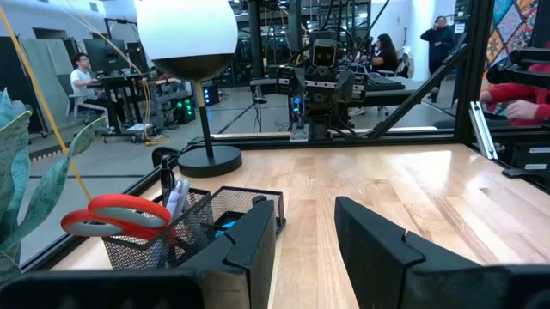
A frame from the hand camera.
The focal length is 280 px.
Out of pixel (135, 137) and pixel (47, 269), the one further from the camera is pixel (135, 137).
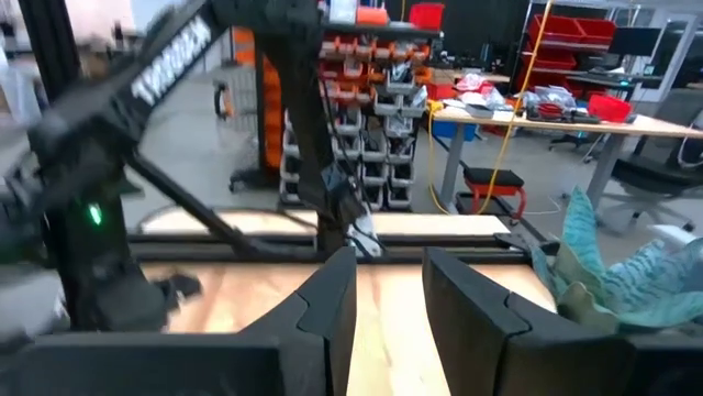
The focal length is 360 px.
Out of pixel (21, 254) and pixel (271, 101), the one further from the camera is pixel (271, 101).
